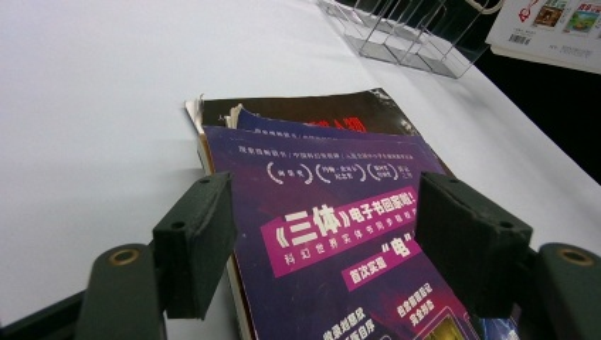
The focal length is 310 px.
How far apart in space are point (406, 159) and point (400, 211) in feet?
0.190

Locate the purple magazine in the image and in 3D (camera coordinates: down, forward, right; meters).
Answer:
(333, 234), at (0.034, 0.161, 0.017)

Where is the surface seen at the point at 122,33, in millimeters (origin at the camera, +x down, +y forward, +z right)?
(-98, 219, -128)

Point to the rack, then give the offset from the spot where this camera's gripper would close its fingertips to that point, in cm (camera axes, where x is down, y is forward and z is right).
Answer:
[404, 36], offset (-23.9, 41.5, 17.0)

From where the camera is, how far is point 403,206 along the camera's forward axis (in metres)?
0.205

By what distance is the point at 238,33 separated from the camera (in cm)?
29.2

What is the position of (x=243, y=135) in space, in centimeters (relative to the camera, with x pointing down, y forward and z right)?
(-1.9, 17.0, -3.2)

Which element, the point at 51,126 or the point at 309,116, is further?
the point at 309,116

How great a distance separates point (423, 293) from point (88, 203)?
172mm

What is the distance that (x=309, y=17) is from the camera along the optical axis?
399mm

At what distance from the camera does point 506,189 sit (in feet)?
1.128

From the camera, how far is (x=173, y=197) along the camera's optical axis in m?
0.159

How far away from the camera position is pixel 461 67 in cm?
51.9

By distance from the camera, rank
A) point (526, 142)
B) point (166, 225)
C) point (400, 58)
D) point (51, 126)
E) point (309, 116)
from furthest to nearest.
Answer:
point (526, 142), point (400, 58), point (309, 116), point (51, 126), point (166, 225)

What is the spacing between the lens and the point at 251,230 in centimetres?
13.6

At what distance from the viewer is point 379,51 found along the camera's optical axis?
42.4 cm

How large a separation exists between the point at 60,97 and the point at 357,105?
8.85 inches

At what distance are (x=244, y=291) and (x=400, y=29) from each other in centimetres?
56.1

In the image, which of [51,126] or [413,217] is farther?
[413,217]
